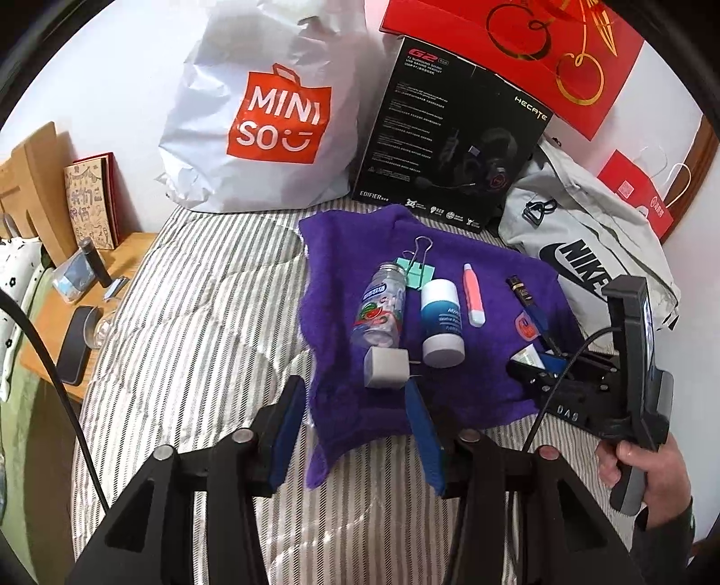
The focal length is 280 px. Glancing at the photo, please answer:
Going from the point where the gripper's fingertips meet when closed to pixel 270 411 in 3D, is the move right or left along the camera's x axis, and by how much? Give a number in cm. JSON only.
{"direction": "left", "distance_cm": 3.0}

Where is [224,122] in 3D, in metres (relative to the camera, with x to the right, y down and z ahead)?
(-0.123, -0.177, 0.192)

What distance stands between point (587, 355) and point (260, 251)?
36.3 centimetres

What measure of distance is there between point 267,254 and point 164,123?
0.352m

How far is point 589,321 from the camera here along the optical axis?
32.3 centimetres

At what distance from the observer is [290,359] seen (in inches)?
8.48

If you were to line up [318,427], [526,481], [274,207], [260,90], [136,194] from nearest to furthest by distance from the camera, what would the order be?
[526,481] < [318,427] < [260,90] < [274,207] < [136,194]

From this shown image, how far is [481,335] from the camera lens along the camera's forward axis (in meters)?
0.269

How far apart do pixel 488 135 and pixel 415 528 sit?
0.412 m

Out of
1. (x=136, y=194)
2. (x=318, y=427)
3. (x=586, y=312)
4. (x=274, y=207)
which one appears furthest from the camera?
(x=136, y=194)

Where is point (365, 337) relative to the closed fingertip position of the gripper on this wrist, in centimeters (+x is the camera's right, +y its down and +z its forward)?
(0.7, -1.6, 8.0)

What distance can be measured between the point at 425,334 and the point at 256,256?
0.182 meters

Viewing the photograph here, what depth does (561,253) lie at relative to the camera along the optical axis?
31.8cm

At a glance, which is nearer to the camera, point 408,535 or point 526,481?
point 526,481

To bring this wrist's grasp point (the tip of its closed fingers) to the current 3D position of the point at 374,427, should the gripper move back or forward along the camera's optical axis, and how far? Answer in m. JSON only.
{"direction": "forward", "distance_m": 0.037}

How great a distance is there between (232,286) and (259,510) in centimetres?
19.1

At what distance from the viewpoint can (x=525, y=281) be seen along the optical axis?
1.112 feet

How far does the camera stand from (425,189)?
1.107 feet

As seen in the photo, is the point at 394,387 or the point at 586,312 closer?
the point at 394,387

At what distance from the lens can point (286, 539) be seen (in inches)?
5.32

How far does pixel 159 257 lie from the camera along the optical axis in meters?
0.235

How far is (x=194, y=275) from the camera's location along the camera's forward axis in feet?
0.775

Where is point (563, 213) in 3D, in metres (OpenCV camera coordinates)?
(0.314, -0.149, 0.311)

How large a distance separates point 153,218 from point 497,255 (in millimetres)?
645

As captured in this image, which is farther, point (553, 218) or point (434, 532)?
point (553, 218)

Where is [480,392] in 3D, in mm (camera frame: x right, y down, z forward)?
(115, 74, 230)

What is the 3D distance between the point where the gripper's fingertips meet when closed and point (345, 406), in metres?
0.039
